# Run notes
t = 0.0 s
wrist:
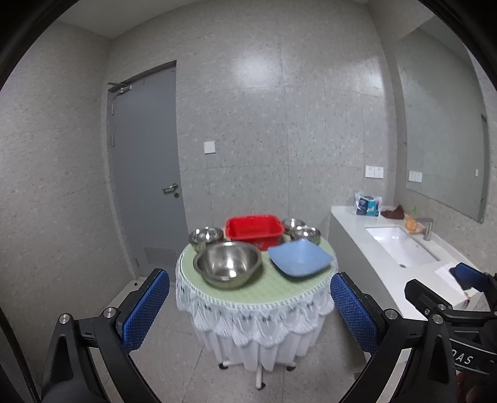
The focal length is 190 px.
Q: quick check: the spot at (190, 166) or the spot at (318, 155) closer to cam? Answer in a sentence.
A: The spot at (318, 155) is closer.
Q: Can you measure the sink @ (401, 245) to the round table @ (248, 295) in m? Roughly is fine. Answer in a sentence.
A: I'd say 1.03 m.
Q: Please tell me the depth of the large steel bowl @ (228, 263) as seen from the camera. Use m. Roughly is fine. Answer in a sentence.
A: I'd estimate 0.74 m.
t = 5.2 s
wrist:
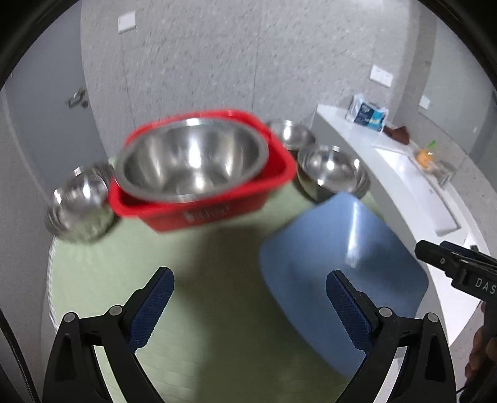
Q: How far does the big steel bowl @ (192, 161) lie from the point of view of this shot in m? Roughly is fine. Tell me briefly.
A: 0.33 m.
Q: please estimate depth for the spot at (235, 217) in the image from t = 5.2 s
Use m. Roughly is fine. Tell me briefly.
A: Approximately 0.29 m.
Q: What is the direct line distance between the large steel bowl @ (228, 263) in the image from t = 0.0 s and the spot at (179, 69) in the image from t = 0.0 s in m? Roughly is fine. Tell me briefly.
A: Around 1.55 m, point to point.
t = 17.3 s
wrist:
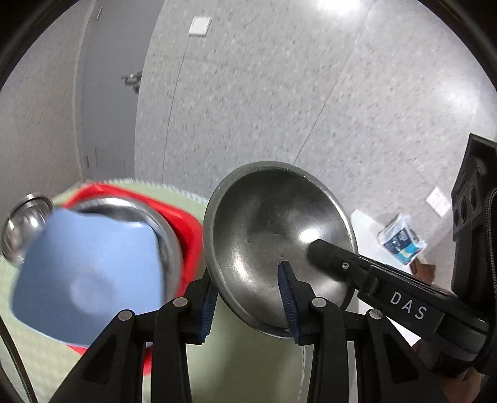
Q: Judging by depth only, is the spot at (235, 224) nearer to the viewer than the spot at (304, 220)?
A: Yes
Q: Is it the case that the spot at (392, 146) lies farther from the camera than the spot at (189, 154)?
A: No
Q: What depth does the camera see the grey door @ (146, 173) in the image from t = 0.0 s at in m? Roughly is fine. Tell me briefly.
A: Around 1.66 m.
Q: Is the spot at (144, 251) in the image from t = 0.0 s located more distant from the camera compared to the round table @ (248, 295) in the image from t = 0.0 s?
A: Yes
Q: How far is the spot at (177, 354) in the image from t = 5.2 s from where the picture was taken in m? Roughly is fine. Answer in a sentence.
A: That's 0.16 m.
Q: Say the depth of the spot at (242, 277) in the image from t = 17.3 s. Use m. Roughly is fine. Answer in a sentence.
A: Its depth is about 0.13 m.
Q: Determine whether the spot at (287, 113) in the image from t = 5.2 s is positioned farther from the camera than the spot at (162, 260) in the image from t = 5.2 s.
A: Yes
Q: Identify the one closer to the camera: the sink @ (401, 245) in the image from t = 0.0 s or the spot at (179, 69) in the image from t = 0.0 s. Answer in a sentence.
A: The nearer one is the sink @ (401, 245) in the image from t = 0.0 s.
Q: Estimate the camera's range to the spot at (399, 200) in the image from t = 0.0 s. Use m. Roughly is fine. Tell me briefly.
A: Maybe 1.20 m.
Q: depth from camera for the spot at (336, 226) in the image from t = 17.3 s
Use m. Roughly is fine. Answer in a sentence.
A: I'd estimate 0.16 m.
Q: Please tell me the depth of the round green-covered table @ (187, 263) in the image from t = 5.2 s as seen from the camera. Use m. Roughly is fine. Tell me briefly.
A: 0.24 m or so.
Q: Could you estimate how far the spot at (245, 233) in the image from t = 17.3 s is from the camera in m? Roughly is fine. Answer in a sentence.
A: That's 0.14 m.
